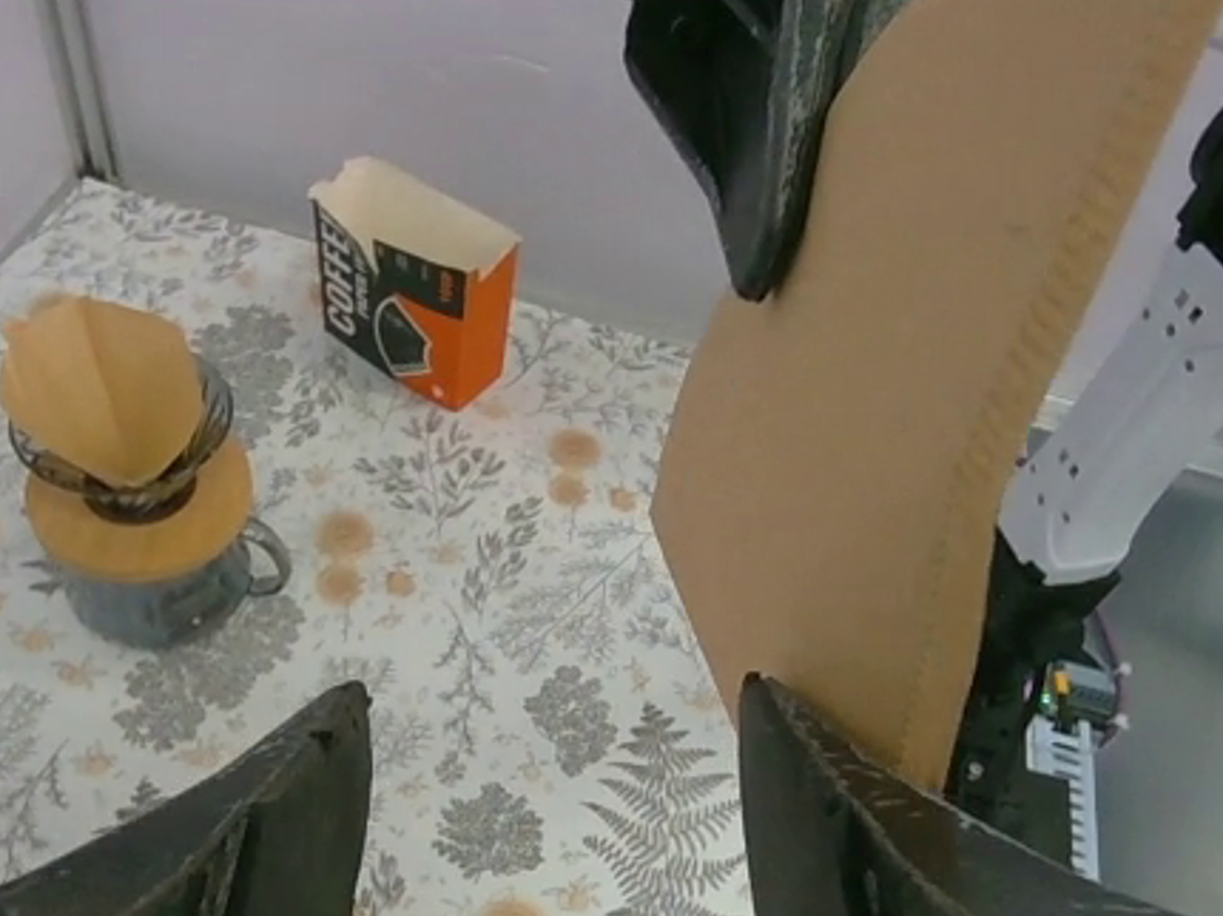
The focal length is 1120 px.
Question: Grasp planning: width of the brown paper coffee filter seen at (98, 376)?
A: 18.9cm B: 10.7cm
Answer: B: 10.7cm

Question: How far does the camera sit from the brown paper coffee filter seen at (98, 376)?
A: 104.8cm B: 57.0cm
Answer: B: 57.0cm

